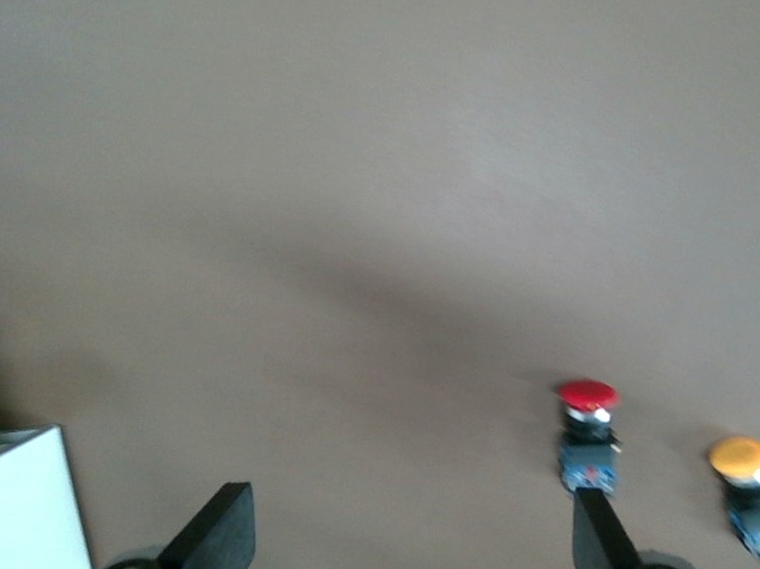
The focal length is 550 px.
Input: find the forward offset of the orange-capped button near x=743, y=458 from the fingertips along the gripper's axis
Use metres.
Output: Estimated 0.207 m.
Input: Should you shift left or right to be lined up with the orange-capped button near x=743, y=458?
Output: For the orange-capped button near x=743, y=458, it's right.
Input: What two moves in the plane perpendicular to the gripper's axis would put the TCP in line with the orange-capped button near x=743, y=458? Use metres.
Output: Move 0.216 m to the right and 0.075 m down.
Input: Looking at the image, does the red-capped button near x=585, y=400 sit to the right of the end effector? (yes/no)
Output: Yes
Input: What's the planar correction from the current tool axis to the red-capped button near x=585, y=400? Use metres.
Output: To center the red-capped button near x=585, y=400 on the tool axis, the gripper moves 0.101 m to the right and 0.030 m down.
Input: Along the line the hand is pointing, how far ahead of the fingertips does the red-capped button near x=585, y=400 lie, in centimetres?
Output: Approx. 20.1 cm.
